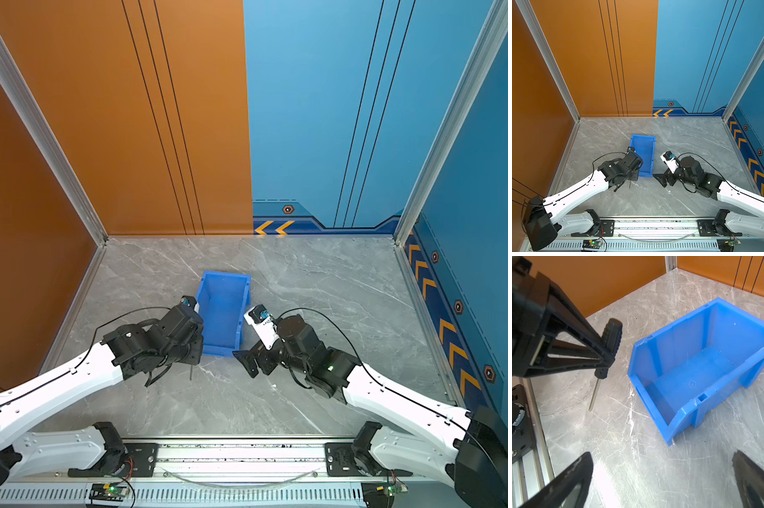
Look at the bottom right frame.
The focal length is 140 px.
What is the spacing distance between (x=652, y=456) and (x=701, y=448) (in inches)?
3.50

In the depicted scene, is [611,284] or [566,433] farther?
[611,284]

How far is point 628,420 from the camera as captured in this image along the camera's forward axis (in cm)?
30.5

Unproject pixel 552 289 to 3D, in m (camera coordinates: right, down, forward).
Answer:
(-0.071, -0.075, 0.134)

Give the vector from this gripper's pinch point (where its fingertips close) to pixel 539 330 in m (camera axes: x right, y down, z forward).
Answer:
(-0.086, -0.083, 0.022)

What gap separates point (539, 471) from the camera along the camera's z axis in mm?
311

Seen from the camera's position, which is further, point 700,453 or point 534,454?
point 534,454

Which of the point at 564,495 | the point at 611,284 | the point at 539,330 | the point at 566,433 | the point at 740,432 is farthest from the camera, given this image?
the point at 611,284

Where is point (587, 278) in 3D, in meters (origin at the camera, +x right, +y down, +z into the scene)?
(-0.184, -0.365, 0.564)

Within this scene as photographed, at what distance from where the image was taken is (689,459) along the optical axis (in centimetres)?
23.4

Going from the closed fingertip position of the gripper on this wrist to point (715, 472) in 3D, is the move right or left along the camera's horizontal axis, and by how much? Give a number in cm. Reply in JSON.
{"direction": "right", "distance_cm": 10.9}

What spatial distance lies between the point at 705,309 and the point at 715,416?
202 mm

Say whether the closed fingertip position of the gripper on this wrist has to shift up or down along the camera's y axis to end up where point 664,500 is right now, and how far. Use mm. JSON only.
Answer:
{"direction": "down", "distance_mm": 123}

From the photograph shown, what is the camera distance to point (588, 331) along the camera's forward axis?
151 mm

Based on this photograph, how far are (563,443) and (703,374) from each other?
329mm

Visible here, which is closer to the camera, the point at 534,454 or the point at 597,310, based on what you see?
the point at 534,454

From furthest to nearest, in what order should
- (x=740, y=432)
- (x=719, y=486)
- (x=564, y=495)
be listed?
1. (x=740, y=432)
2. (x=719, y=486)
3. (x=564, y=495)

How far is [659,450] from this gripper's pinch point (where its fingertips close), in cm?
17.8

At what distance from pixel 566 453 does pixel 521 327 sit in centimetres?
26.7

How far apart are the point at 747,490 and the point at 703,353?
0.312 meters

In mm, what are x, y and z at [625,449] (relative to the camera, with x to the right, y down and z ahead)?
(-21, 118, 277)

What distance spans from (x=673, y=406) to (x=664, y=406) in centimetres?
1.9

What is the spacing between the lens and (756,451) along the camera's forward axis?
207 mm

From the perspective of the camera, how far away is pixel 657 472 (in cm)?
24.0

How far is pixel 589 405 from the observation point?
35.2 cm

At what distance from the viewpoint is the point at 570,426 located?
34.0 cm

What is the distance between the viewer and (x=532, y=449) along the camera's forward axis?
1.111 ft
